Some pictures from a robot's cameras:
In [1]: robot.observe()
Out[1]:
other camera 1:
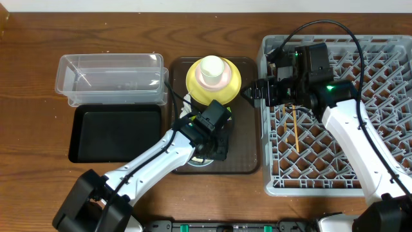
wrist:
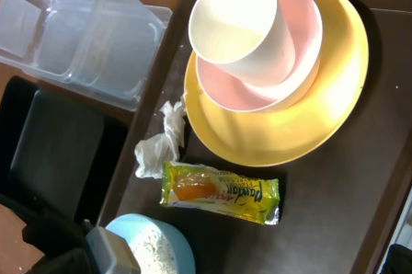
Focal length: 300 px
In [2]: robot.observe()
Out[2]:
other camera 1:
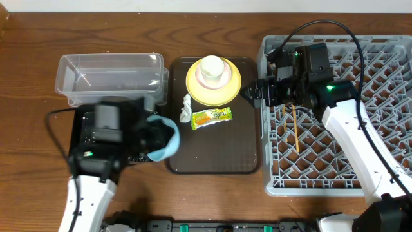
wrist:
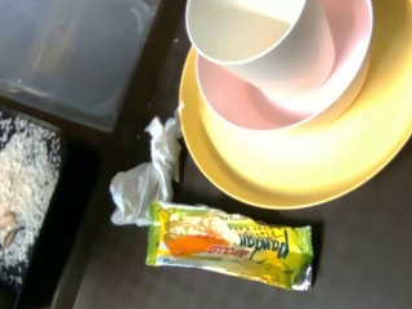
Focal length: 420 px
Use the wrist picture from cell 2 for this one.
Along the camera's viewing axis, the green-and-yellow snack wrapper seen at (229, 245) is 303 mm out.
